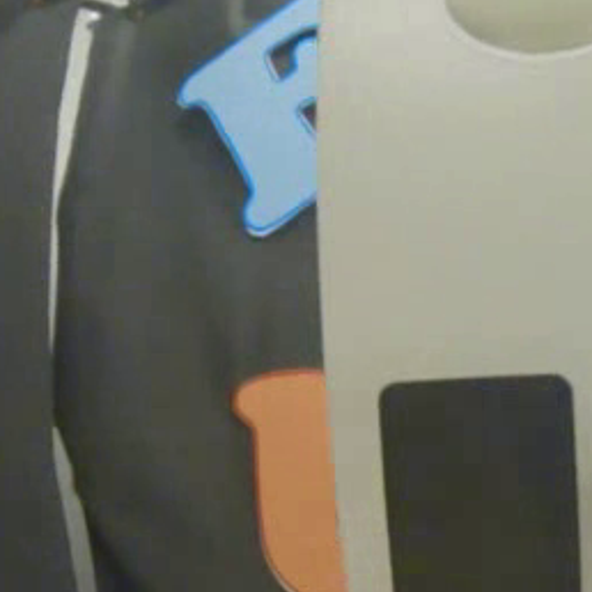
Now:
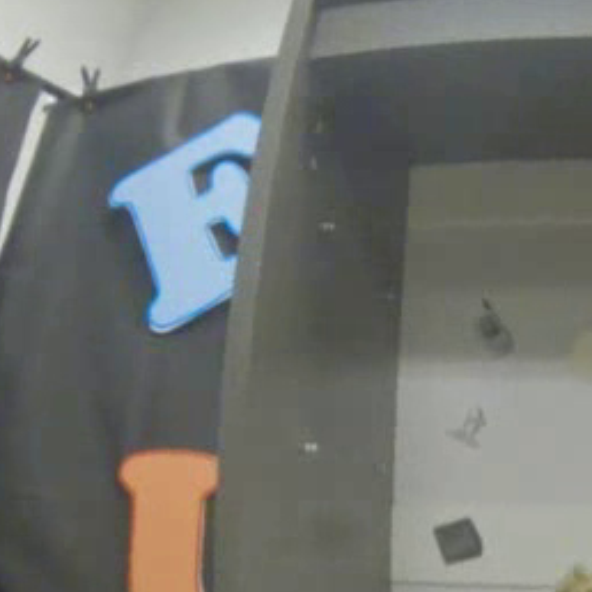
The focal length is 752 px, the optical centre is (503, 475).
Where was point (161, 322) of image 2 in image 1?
[260, 224]
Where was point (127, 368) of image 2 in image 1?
[227, 282]
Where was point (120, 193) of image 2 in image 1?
[189, 93]
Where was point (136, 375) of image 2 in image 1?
[239, 287]
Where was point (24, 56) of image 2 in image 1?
out of view
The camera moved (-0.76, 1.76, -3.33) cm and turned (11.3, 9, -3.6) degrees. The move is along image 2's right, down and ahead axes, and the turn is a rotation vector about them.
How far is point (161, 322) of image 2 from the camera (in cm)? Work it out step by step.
In image 1: (260, 224)
Lens distortion: too large to triangulate
Depth: about 91.2 cm
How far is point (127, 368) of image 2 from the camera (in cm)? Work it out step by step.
In image 1: (227, 282)
Lens distortion: too large to triangulate
Depth: about 90.5 cm
